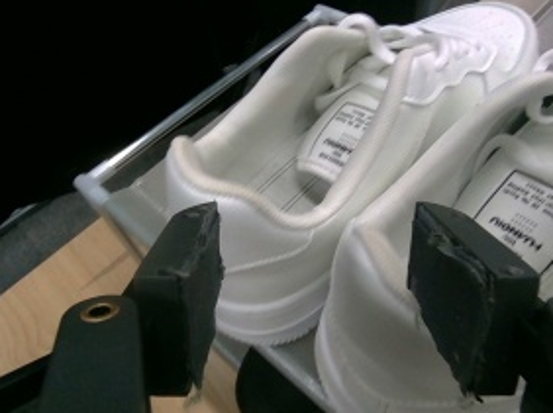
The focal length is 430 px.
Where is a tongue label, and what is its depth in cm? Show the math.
Position in the image: (342, 126)
Edge pixels: (312, 174), (354, 105)
Span in the image = √((354 - 312)² + (174 - 105)²) = 81 px
Actual span ≈ 4.4 cm
Distance = focal length × actual span / span in the image = 430 × 4.4 / 81 = 23.4 cm
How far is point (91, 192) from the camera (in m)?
0.298
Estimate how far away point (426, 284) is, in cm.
9.1
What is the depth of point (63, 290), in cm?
47.7
